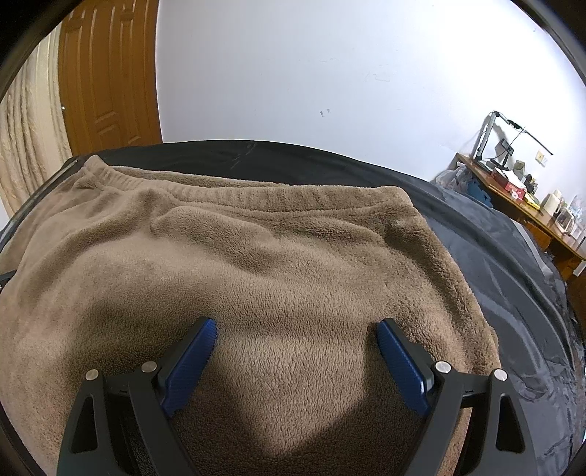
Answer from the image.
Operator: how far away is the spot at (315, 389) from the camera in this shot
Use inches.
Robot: 3.4
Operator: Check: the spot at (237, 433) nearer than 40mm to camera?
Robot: nope
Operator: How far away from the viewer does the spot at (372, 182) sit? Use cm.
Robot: 28.0
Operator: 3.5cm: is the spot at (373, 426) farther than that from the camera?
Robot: yep
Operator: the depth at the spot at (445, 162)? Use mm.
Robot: 1261
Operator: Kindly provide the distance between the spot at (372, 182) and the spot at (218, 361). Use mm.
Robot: 275
